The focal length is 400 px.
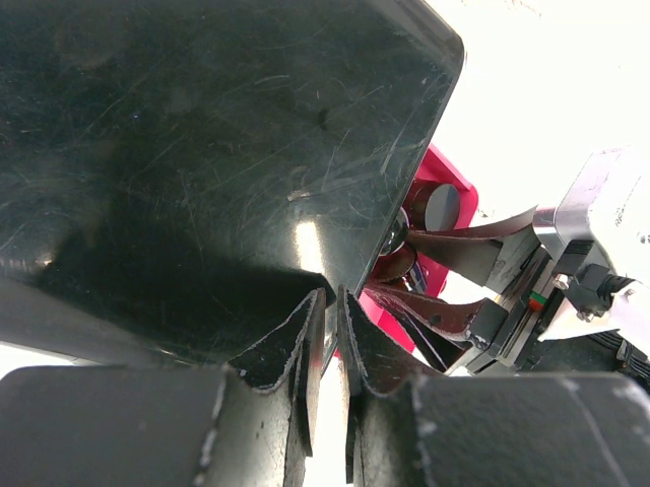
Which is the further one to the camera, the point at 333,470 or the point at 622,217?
the point at 333,470

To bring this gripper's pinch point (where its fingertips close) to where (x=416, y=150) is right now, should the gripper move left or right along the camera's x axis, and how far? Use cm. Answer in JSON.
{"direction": "right", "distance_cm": 4.5}

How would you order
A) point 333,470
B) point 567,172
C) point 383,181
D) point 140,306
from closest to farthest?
point 140,306 → point 383,181 → point 333,470 → point 567,172

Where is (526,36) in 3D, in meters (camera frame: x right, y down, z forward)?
(0.213, -0.228, 0.428)

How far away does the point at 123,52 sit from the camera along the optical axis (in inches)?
5.33

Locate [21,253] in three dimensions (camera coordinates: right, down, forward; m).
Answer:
(-0.101, 0.003, 0.129)

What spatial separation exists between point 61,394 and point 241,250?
0.435 ft

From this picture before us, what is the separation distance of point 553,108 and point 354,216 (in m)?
0.399

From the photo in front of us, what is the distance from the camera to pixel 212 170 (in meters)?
0.156

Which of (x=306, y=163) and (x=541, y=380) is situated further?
(x=306, y=163)

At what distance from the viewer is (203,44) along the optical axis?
0.147 metres

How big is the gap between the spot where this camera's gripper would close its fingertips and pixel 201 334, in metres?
0.054

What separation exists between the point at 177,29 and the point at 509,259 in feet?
0.669

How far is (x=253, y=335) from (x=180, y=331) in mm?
30

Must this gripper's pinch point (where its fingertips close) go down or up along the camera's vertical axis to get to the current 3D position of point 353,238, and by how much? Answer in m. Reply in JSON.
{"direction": "up", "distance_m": 0.022}

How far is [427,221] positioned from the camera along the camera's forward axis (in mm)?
303

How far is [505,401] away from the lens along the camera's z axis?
0.109ft

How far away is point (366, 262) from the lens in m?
0.196

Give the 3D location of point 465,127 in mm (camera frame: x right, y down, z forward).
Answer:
(139, -122, 409)

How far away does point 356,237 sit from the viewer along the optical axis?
7.57 inches

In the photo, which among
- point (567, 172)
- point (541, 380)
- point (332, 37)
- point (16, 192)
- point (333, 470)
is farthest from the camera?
point (567, 172)

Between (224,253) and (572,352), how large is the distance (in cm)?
16.8

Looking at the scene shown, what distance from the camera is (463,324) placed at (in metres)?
0.195

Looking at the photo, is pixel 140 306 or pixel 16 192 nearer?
pixel 16 192

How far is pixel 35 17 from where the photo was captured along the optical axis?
12.3cm

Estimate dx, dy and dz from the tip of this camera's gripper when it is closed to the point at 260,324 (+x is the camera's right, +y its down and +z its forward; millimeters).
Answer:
(-29, 15, 23)

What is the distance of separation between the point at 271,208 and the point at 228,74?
0.181ft
